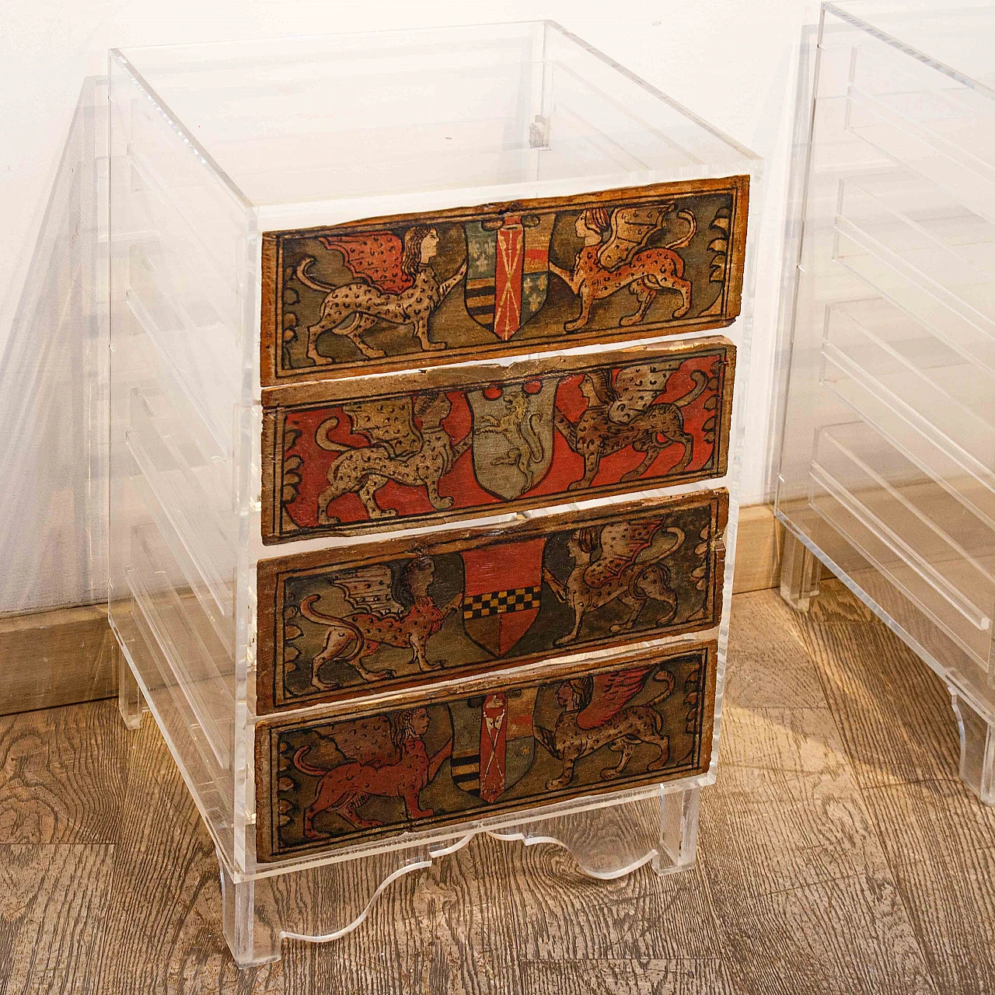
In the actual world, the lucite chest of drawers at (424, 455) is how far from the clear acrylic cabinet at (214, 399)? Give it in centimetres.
17.8 centimetres
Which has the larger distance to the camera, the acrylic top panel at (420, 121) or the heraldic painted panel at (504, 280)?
The acrylic top panel
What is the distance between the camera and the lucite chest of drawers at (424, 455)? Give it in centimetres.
185.6 centimetres
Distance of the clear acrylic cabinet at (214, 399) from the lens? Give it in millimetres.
1884 millimetres
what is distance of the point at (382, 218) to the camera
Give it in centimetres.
176.0 centimetres
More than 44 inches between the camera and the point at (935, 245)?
Yes
